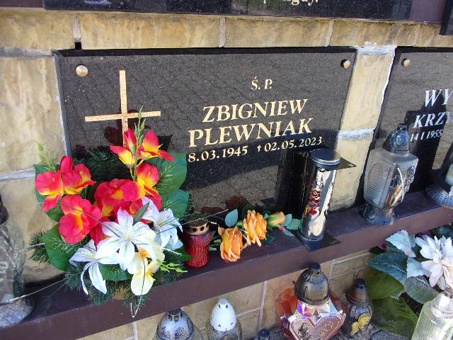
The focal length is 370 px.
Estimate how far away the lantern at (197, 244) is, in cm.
90.3
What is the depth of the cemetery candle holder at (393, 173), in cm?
111.1
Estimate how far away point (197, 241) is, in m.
0.87
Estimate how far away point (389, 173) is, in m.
1.06
